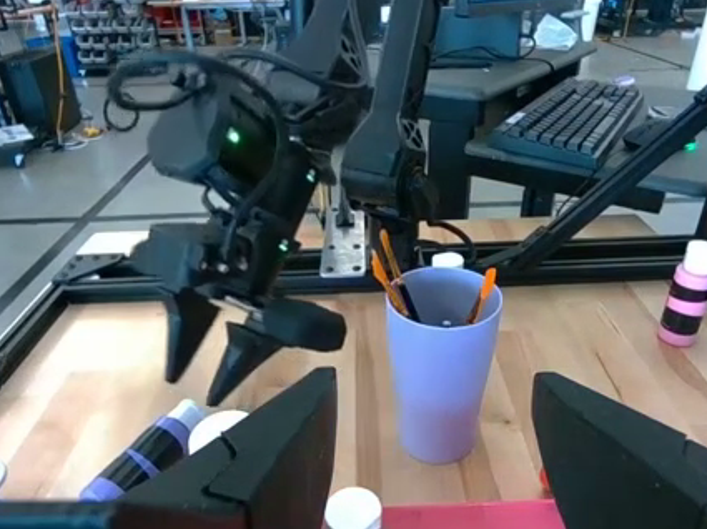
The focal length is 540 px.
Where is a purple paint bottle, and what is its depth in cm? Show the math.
Position in the image: (694, 273)
Edge pixels: (674, 345), (706, 242)
Apparent size = sqrt((706 - 674)^2 + (345 - 242)^2) = 108 px
Real size ≈ 10.1 cm
Distance = focal length * real size / apparent size = 540 * 10.1 / 108 = 50.5 cm
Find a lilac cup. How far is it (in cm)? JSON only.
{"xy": [440, 356], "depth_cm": 34.0}
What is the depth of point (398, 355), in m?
0.361
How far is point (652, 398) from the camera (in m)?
0.452
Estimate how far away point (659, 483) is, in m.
0.065
